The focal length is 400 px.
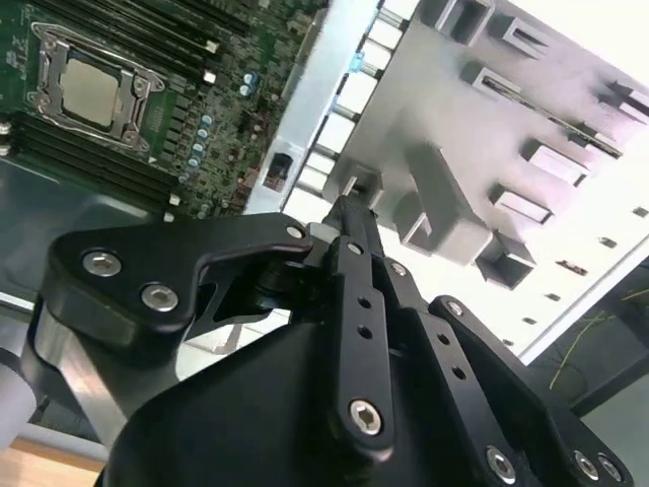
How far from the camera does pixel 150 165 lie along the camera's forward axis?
0.356 metres

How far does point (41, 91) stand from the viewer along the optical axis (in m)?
0.321

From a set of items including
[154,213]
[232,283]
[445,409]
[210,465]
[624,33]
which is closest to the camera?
[210,465]

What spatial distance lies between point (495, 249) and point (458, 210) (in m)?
0.189

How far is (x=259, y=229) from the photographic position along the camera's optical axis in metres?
0.111

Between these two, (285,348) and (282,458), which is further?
(285,348)

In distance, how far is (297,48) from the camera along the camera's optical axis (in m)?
0.302

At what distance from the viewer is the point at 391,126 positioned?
343mm

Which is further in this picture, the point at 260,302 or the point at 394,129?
the point at 394,129

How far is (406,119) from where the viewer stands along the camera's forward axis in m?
0.339

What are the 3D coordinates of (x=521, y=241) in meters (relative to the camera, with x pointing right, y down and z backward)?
(0.197, 0.002, -0.397)

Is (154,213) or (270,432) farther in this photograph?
(154,213)

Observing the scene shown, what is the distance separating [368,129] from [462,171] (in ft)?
0.309

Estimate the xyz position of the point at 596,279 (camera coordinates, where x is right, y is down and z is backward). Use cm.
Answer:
(29.3, 4.2, -42.6)

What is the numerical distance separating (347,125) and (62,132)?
24.5 cm

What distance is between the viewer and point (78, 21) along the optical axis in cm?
29.6

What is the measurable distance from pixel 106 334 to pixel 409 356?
0.065 meters

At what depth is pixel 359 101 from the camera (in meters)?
0.339

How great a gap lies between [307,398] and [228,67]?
29.5 cm

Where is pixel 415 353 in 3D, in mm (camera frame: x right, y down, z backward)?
(22, 27, -95)

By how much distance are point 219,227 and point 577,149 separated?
35.4 cm

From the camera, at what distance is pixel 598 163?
35.1cm

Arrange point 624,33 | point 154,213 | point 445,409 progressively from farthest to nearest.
1. point 154,213
2. point 624,33
3. point 445,409
